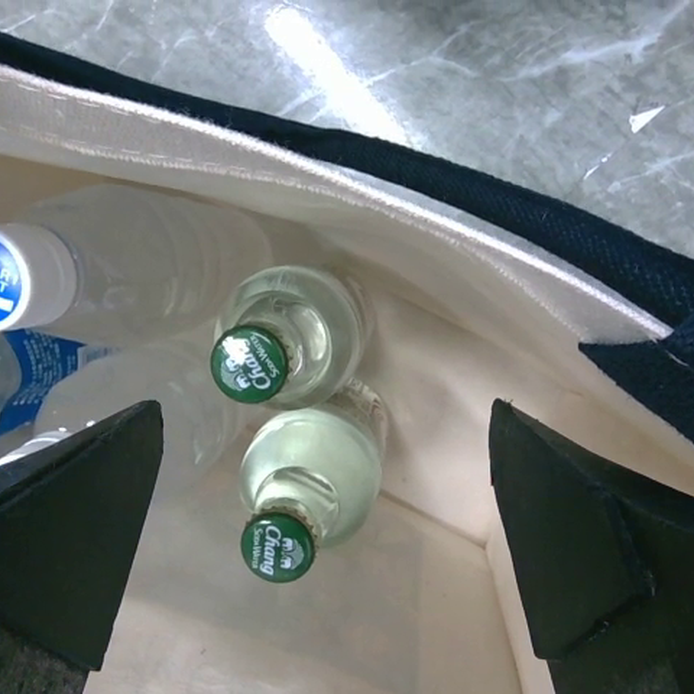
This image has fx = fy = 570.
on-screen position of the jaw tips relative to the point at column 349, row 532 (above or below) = Above
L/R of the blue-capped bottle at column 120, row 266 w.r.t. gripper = Left
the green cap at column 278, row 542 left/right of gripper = Left
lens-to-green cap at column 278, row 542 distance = 20 cm
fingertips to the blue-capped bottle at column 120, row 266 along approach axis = 7 cm
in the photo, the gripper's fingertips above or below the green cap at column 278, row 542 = Above
